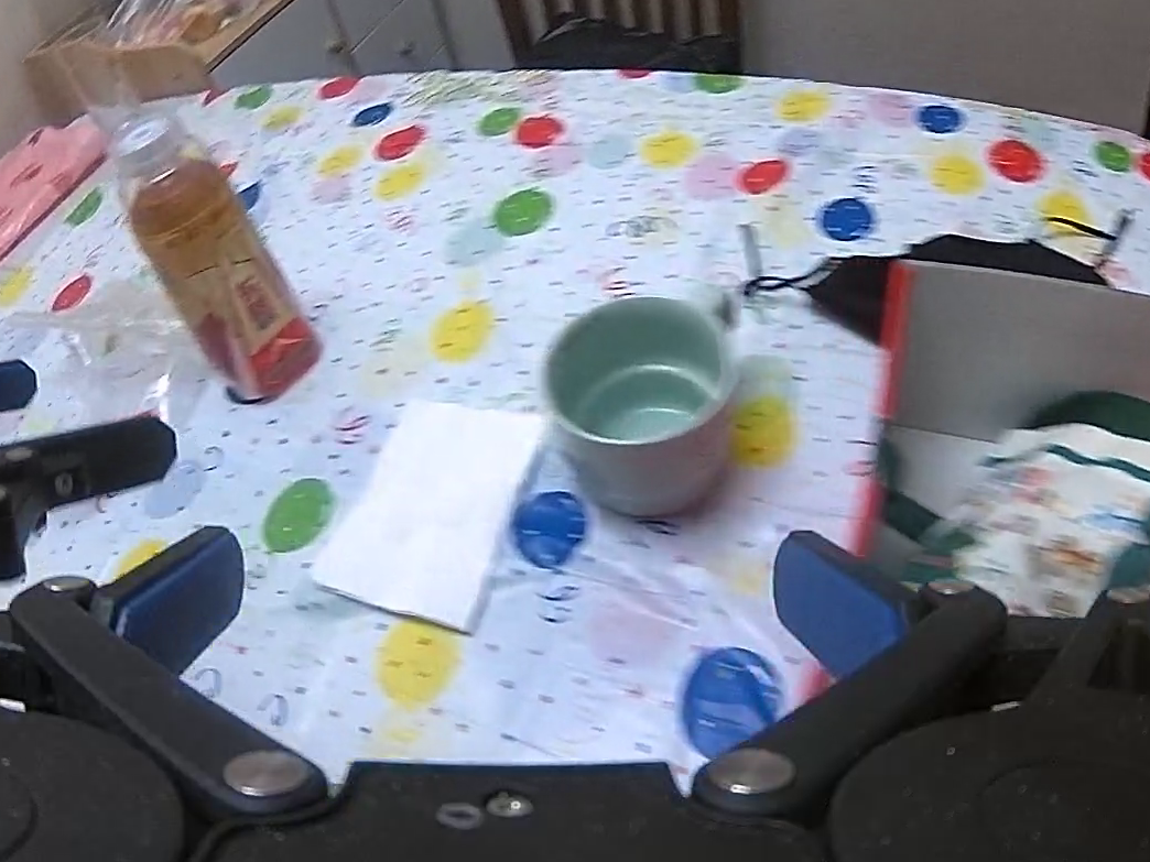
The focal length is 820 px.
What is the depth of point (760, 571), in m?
0.34
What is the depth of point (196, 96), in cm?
87.1
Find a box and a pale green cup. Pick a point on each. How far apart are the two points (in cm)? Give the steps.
Box: pixel (985, 347), depth ≈ 31.4 cm
Pale green cup: pixel (642, 377), depth ≈ 39.7 cm
Gap across the image ≈ 14.2 cm
Depth gap = 39.7 - 31.4 = 8.3 cm
Total distance = sqrt(gap across the image^2 + depth gap^2) = sqrt(14.2^2 + 8.3^2) = 16.4 cm
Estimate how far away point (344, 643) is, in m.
0.36
